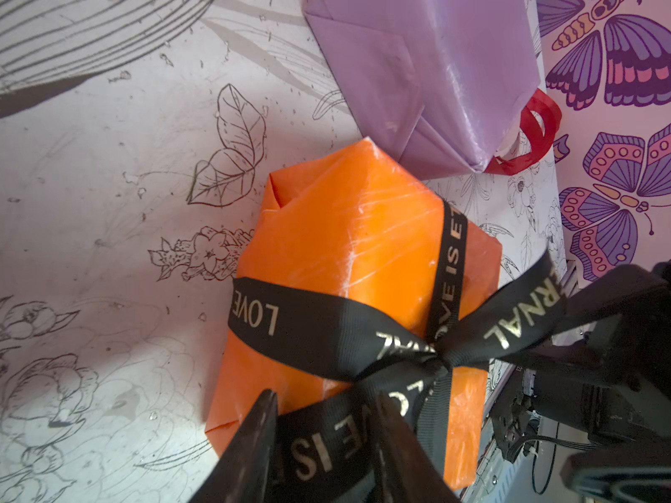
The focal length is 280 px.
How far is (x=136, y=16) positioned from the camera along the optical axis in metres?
0.126

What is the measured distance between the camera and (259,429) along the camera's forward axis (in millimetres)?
75

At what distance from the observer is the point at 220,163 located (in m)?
0.150

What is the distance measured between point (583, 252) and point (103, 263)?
2.390 feet

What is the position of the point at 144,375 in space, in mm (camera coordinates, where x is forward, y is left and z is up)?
(129, 89, -54)

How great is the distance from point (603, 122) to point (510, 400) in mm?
455

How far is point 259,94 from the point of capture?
164 millimetres

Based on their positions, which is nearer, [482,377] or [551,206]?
[482,377]

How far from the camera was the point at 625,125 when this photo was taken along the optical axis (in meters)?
0.463

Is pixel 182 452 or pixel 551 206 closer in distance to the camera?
pixel 182 452

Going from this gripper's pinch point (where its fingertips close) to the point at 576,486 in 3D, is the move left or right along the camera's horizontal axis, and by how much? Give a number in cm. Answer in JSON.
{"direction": "right", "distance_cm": 9.2}

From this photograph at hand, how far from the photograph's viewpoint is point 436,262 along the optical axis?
13.1 centimetres

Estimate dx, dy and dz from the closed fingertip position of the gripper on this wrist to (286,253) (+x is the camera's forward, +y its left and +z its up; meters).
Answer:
(0.014, 0.017, 0.048)

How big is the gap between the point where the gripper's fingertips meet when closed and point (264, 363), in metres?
0.028

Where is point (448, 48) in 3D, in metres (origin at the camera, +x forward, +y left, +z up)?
(0.148, -0.059, 0.100)

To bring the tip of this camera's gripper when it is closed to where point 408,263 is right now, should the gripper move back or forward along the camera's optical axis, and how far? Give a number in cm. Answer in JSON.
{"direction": "forward", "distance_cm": 2.2}

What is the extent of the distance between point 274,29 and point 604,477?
25.1 centimetres

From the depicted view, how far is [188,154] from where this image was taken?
5.52 inches

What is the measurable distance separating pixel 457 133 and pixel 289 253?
0.412ft

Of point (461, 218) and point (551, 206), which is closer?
point (461, 218)

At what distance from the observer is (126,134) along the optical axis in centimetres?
12.4

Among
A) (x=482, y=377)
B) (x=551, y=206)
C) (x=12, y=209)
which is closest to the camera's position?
(x=12, y=209)

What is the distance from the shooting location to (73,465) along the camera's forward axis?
0.373 ft

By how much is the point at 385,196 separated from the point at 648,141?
1.958 ft

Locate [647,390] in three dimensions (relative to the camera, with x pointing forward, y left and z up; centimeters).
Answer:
(15.2, -16.0, -6.7)

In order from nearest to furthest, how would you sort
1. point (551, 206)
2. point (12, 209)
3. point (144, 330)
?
1. point (12, 209)
2. point (144, 330)
3. point (551, 206)

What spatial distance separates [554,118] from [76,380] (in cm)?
57.8
